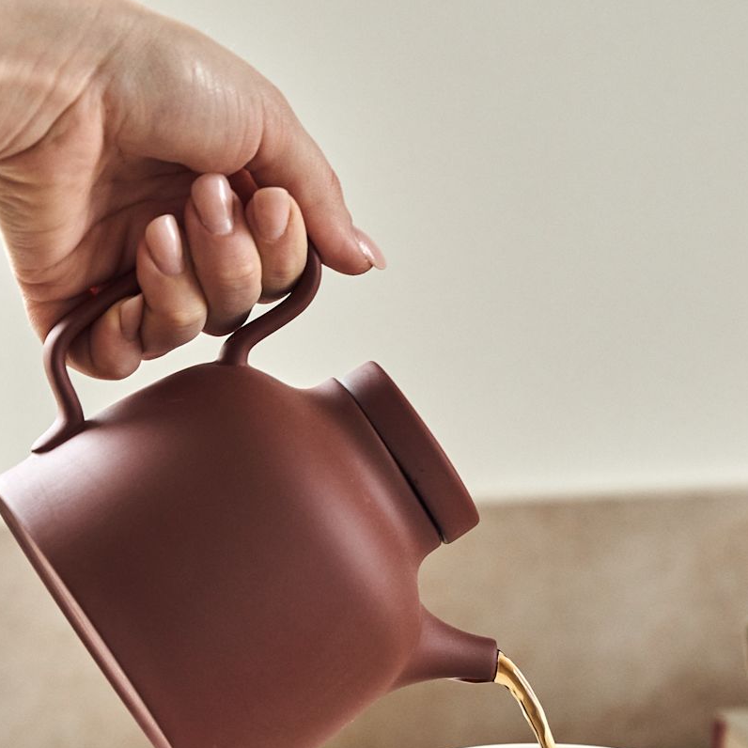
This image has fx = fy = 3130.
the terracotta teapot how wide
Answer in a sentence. I'd say 5 inches.
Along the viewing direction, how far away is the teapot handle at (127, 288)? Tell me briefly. Estimated at 36 inches.
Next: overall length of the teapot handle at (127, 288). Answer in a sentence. It measures roughly 3 inches.
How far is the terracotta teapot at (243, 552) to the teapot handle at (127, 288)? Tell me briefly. Around 5 inches, point to point.
